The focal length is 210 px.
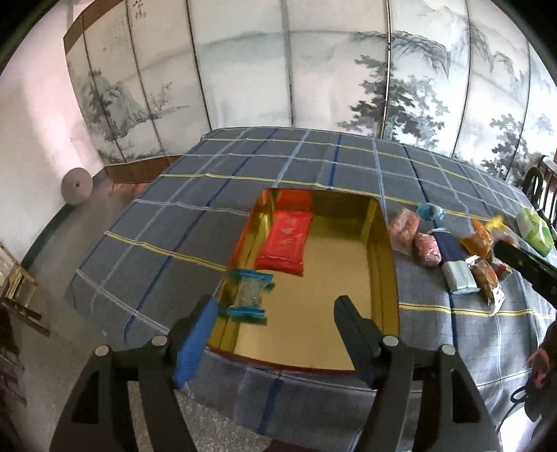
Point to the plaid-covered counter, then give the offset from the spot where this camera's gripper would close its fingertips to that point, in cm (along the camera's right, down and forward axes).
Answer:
(314, 156), offset (9.5, -23.6, 35.1)

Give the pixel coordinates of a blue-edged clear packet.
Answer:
[249,295]

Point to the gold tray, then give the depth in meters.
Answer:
(389, 265), 0.216 meters

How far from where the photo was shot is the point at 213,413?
156mm

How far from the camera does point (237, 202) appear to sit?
14.82 inches

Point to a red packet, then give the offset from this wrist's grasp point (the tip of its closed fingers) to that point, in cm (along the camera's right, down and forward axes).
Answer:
(287, 239), offset (1.7, -3.5, 15.4)

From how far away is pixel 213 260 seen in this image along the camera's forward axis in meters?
0.291

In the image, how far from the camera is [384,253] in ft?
0.783

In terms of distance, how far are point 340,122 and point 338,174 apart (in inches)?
29.48

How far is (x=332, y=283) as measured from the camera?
255 mm

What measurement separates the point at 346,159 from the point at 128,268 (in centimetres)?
51.0

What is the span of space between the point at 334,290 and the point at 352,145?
45.4cm

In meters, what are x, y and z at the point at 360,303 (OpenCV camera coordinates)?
(0.102, 0.075, 0.232)

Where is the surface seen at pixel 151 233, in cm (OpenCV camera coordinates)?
(-22.5, -1.2, 34.2)

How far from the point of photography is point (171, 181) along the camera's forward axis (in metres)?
0.462

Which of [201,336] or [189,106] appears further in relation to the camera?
[189,106]

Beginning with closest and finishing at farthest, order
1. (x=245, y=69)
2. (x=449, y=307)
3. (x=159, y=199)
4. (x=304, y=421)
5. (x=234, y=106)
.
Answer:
(x=304, y=421), (x=449, y=307), (x=159, y=199), (x=245, y=69), (x=234, y=106)

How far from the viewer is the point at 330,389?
0.167m

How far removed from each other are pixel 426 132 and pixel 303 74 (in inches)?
28.22

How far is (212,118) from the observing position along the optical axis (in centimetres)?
108.8

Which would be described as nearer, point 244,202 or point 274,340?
point 274,340

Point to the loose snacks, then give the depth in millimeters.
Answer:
(452,250), 245 millimeters
